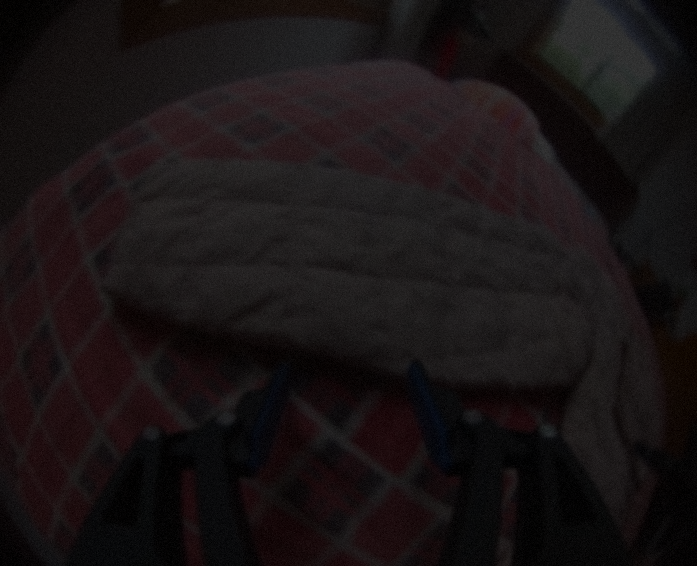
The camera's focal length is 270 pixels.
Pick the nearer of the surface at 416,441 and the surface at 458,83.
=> The surface at 416,441.
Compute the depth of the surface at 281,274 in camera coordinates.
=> Approximately 13.6 cm.
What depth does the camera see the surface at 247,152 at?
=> Approximately 19.7 cm.
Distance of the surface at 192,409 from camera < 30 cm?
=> Yes.
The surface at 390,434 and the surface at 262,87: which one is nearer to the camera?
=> The surface at 390,434.
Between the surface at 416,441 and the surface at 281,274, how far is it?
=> Approximately 12.7 cm.
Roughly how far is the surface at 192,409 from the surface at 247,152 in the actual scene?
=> Approximately 20.2 cm.
